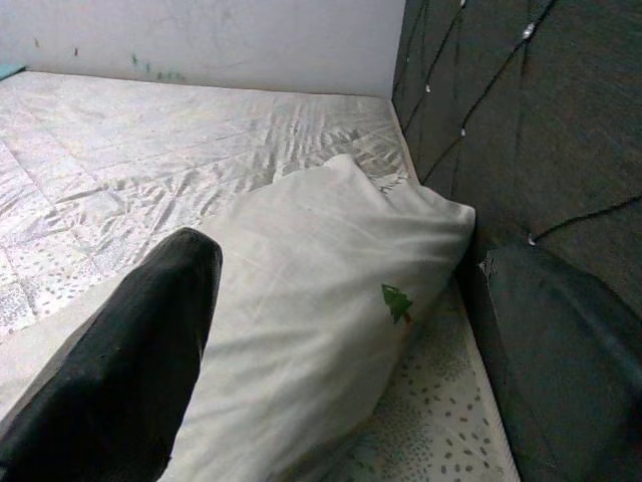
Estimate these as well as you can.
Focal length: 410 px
So how far is the spot at 531,285 from the spot at 531,189? (in cm)
Answer:
43.2
How far apart, point to point, are the spot at 425,107 and the spot at 365,280? (in cm)
Answer:
59.9
The spot at 226,224 is less than 40 cm from camera, true?
Answer:
no
What's the depth of the spot at 425,107 in this frame? (in cm)
Answer:
90.2
Distance of the spot at 365,280 from the lens? (in cm)
Answer:
43.7
